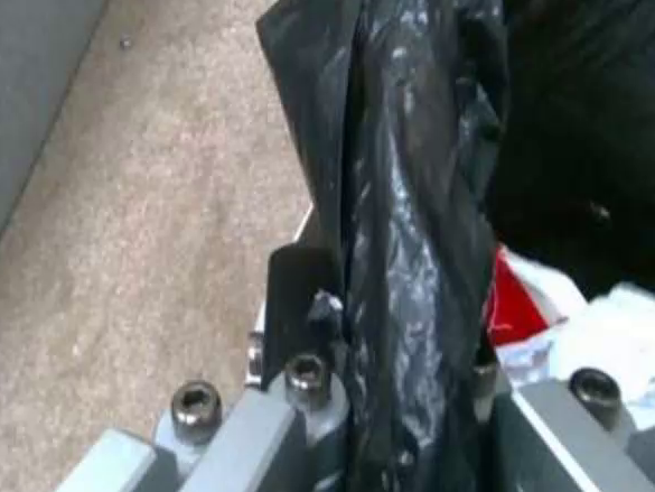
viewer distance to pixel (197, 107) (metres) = 0.49
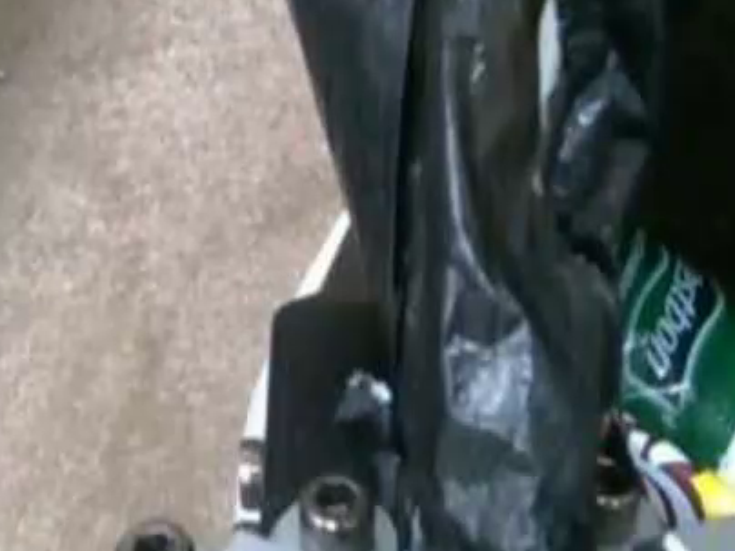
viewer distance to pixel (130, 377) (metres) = 0.44
